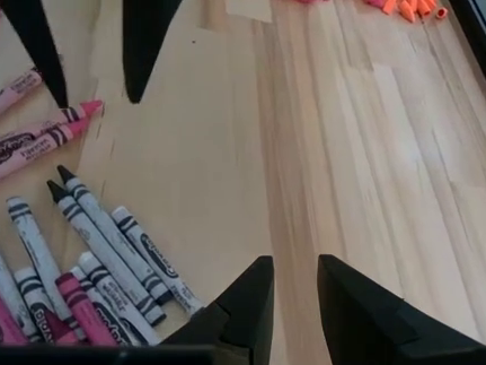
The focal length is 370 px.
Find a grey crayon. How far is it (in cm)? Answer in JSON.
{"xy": [143, 271], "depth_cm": 18.2}
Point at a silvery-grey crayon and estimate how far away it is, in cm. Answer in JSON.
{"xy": [127, 225], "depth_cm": 19.0}
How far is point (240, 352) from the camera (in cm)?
5.9
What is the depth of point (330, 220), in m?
0.243
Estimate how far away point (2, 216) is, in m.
0.177
